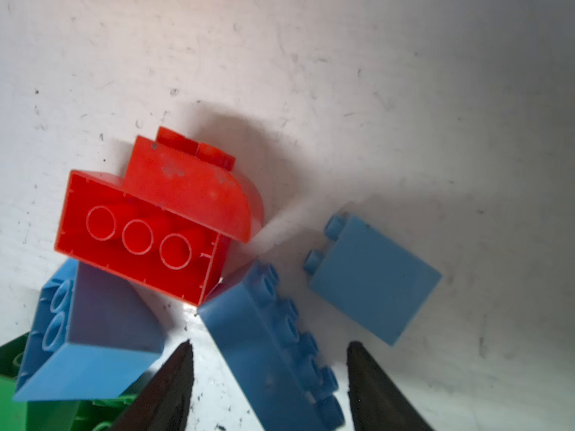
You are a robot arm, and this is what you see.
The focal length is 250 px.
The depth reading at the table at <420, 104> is 11 cm.
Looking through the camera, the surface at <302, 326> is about 12 cm away.
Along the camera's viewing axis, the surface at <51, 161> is 12 cm out.
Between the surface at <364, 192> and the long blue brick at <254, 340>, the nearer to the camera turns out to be the long blue brick at <254, 340>.
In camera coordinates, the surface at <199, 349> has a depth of 12 cm.
